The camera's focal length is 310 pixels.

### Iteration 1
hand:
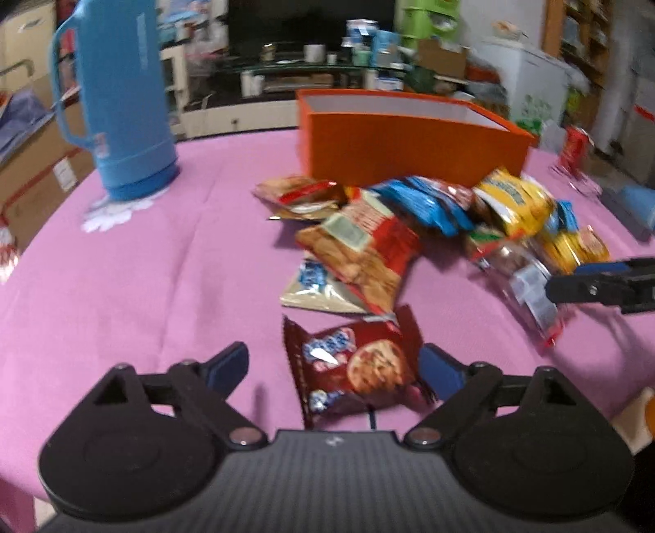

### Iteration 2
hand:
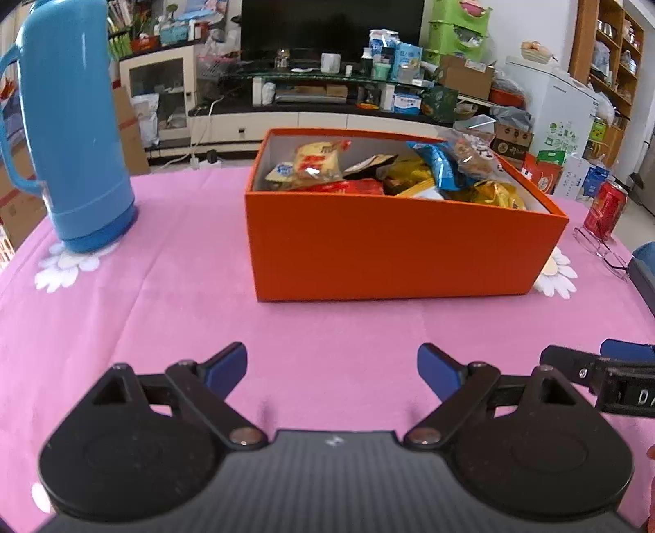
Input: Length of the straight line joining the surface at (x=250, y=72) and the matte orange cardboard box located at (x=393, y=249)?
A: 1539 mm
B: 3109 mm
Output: A: 1539 mm
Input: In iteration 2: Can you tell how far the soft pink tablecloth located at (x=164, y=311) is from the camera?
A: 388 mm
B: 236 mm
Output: B: 236 mm
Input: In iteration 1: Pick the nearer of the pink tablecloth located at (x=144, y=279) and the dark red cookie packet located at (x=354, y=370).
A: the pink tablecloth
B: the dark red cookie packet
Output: B: the dark red cookie packet
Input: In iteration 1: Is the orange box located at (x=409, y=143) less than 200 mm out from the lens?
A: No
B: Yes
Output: A: No
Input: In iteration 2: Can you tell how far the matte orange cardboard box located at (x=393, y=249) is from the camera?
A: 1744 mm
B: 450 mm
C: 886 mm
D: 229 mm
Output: D: 229 mm
